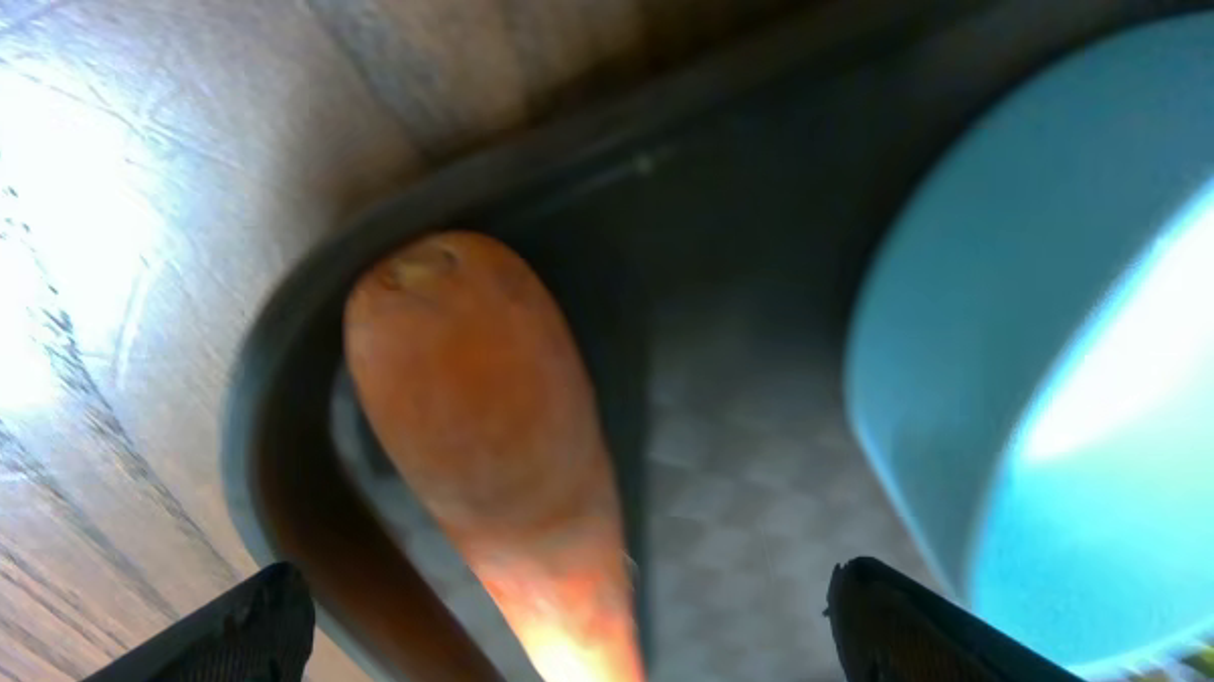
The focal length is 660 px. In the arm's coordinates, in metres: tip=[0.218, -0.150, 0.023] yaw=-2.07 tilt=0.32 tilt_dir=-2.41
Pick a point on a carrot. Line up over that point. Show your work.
Carrot: at (475, 394)
Spot straight below the gripper: (559, 576)
Gap right in the picture ≈ -0.009 m
Gap up in the picture ≈ 0.034 m
Picture right, in the arm's axes = (cos(yaw), sin(yaw)) = (cos(-2.07), sin(-2.07)) = (-0.479, -0.878)
Picture up, in the arm's axes = (-sin(yaw), cos(yaw)) = (0.878, -0.479)
Move = gap right × picture right + gap up × picture up = -0.009 × (-0.479, -0.878) + 0.034 × (0.878, -0.479) = (0.034, -0.008) m
Goal = tip + move = (0.218, -0.150) + (0.034, -0.008) = (0.252, -0.158) m
Length of the move = √(0.034² + (-0.008)²) = 0.035 m
Lined up before moving (within 0.02 m)? 0.035 ≥ 0.02, so no
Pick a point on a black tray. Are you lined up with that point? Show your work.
Black tray: at (677, 212)
Spot straight below the gripper: (559, 576)
Gap right in the picture ≈ 0.027 m
Gap up in the picture ≈ 0.044 m
Picture right, in the arm's axes = (cos(yaw), sin(yaw)) = (cos(-2.07), sin(-2.07)) = (-0.479, -0.878)
Picture up, in the arm's axes = (-sin(yaw), cos(yaw)) = (0.878, -0.479)
Move = gap right × picture right + gap up × picture up = 0.027 × (-0.479, -0.878) + 0.044 × (0.878, -0.479) = (0.026, -0.045) m
Goal = tip + move = (0.218, -0.150) + (0.026, -0.045) = (0.244, -0.195) m
Length of the move = √(0.026² + (-0.045)²) = 0.052 m
Lined up (within 0.02 m)? 0.052 ≥ 0.02, so no
